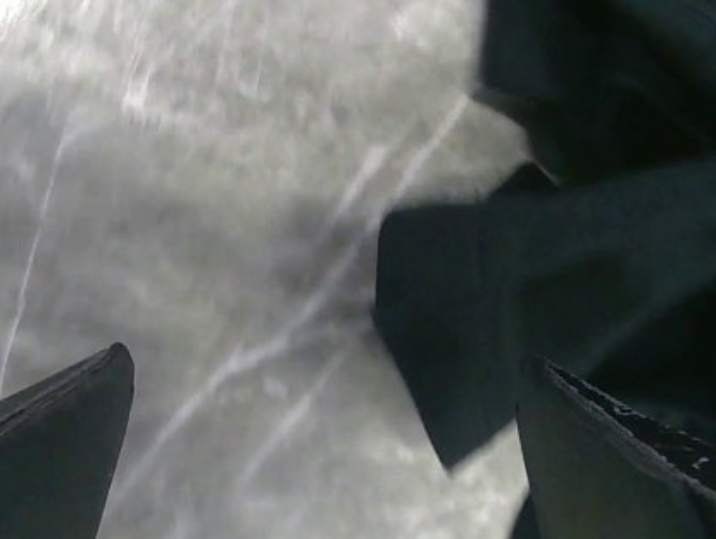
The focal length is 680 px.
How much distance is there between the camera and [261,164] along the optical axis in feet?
0.59

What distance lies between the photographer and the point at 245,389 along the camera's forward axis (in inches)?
7.65

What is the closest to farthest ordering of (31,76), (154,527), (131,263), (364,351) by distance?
1. (31,76)
2. (131,263)
3. (154,527)
4. (364,351)

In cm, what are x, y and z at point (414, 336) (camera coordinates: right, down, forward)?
(1.7, 1.9, 19.8)

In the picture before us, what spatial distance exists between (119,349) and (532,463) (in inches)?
3.51

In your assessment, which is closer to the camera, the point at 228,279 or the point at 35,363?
the point at 35,363

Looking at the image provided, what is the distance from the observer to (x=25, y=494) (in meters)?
0.10

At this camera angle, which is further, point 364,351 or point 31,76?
point 364,351

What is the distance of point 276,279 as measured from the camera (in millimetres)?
191

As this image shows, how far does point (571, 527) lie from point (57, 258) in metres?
0.13

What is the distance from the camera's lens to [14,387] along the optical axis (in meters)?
0.16

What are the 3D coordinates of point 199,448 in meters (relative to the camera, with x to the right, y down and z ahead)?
(-0.045, 0.051, 0.191)

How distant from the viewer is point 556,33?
20.5 cm

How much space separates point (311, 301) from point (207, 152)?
0.05 m

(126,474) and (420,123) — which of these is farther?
(420,123)

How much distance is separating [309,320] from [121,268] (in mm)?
57

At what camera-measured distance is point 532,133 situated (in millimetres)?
226

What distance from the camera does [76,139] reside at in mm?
156

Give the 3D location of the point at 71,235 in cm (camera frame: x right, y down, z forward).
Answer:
(-6.8, -0.8, 16.0)

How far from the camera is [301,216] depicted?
0.623 feet

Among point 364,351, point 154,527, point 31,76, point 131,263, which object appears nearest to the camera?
point 31,76

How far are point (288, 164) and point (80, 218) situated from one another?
5.6 centimetres

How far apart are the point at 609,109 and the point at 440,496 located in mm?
145
